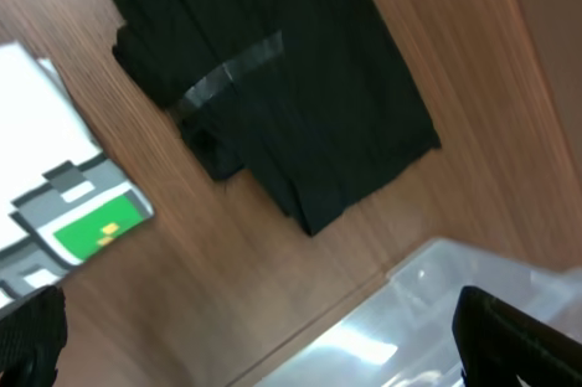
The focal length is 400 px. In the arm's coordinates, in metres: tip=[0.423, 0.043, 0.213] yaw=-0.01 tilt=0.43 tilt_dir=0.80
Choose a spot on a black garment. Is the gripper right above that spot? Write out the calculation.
Black garment: at (315, 120)
Going straight down, the gripper lands at: (172, 166)
Gap right in the picture ~ 0.096 m
Gap up in the picture ~ 0.036 m
Picture right, in the arm's axes = (cos(yaw), sin(yaw)) = (cos(-0.01), sin(-0.01)) = (1.000, -0.010)
Picture up, in the arm's axes = (-sin(yaw), cos(yaw)) = (0.010, 1.000)
Move = gap right * picture right + gap up * picture up = 0.096 * (1.000, -0.010) + 0.036 * (0.010, 1.000) = (0.096, 0.035) m
Target = tip + move = (0.423, 0.043) + (0.096, 0.035) = (0.519, 0.078) m
Distance to move = sqrt(0.096**2 + 0.035**2) = 0.102 m
Lined up (within 0.02 m)? 0.102 >= 0.02, so no
